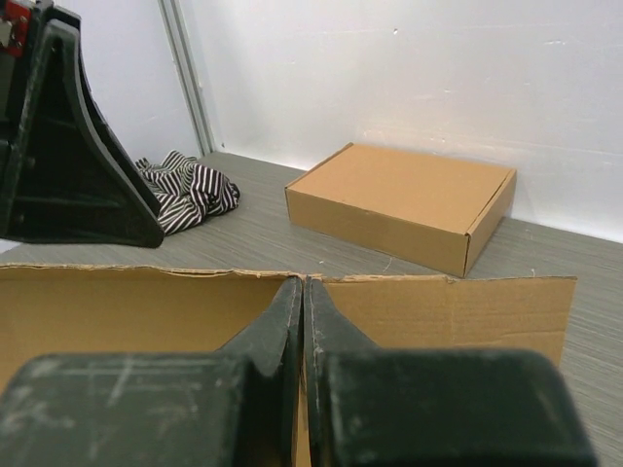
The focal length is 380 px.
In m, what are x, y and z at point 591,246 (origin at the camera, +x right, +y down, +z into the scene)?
(0.344, 0.010, 0.456)

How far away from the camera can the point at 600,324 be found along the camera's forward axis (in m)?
0.361

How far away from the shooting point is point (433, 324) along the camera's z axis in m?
0.177

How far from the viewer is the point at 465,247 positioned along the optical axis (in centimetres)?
41.0

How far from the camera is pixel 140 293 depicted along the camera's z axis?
19.7 cm

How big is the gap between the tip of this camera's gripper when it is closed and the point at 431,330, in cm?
7.2

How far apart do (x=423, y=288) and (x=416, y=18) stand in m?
0.471

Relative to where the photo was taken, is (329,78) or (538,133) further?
(329,78)

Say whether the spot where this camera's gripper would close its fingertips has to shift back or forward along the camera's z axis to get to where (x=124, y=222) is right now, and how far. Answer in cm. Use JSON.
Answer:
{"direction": "forward", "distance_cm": 6.4}

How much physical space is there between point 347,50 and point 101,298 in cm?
53.7

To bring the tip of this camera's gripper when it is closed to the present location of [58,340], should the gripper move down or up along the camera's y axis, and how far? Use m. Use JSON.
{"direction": "down", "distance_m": 0.040}

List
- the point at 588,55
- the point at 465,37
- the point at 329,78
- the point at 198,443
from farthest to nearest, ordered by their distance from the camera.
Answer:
the point at 329,78 > the point at 465,37 > the point at 588,55 > the point at 198,443

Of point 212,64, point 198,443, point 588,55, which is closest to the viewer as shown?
point 198,443

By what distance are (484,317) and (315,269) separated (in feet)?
1.026

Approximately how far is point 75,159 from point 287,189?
1.216 feet

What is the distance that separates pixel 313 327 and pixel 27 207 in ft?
0.542

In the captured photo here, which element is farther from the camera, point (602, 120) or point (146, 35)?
point (146, 35)

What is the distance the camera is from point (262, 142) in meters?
0.813

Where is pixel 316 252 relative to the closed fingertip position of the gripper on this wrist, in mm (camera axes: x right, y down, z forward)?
(16, 1, 361)

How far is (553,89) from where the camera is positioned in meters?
0.453

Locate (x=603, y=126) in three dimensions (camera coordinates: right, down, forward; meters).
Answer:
(0.346, -0.129, 0.441)

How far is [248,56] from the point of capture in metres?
0.722

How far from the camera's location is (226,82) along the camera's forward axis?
0.793m

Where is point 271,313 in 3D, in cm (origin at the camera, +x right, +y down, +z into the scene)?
(-1.0, 2.1, 10.4)

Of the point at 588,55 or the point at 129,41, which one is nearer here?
the point at 588,55

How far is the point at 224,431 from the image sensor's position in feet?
0.106

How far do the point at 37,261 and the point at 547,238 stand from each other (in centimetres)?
72.2
